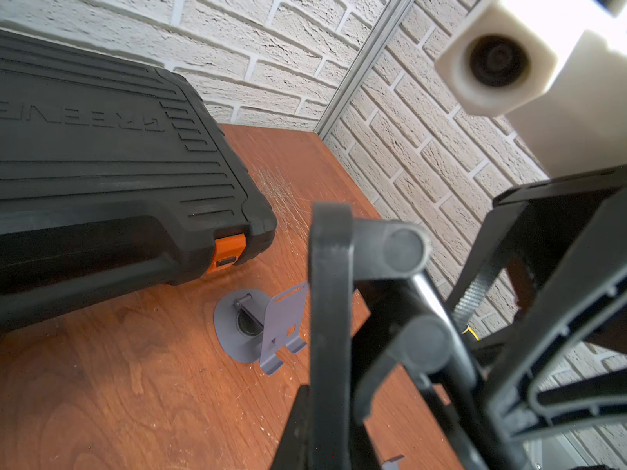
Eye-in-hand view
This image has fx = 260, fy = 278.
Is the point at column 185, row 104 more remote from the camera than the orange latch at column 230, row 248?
yes
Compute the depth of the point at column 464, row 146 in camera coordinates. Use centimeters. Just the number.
55.0
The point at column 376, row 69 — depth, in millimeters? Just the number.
646
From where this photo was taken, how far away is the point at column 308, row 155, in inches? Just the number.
24.7
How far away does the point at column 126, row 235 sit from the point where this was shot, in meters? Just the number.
0.245
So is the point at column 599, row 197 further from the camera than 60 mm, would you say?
yes
